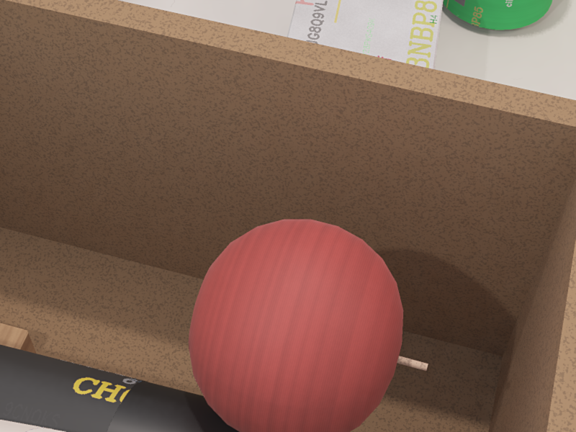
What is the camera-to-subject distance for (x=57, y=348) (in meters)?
0.496

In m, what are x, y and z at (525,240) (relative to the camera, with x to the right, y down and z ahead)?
(0.097, 0.010, 0.422)

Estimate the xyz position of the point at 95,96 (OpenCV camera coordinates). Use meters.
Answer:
(-0.079, -0.049, 0.426)

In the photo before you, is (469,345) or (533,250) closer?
(533,250)

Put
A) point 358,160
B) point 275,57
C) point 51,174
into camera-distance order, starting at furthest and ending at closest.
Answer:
1. point 51,174
2. point 358,160
3. point 275,57

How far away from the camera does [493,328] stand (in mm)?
481

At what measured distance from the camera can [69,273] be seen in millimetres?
521

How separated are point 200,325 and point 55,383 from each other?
0.203 feet

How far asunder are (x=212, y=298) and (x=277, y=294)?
2.5 cm

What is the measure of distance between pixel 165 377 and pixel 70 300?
65 mm

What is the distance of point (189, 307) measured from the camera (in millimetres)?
511

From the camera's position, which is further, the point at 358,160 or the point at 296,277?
the point at 358,160

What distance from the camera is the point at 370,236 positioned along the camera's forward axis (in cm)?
45.0

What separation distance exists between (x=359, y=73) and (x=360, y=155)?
4.3 cm

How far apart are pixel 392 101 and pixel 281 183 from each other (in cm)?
7.7

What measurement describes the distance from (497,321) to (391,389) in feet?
0.193

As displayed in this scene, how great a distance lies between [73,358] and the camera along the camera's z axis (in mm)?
493

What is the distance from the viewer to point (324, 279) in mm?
326

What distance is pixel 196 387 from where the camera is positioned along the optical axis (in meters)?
0.485

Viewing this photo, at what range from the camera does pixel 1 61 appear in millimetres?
426

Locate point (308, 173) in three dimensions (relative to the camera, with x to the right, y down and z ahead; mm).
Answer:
(8, -18, 427)

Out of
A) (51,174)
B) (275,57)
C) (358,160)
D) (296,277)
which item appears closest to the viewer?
(296,277)

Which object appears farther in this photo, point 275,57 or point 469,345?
point 469,345
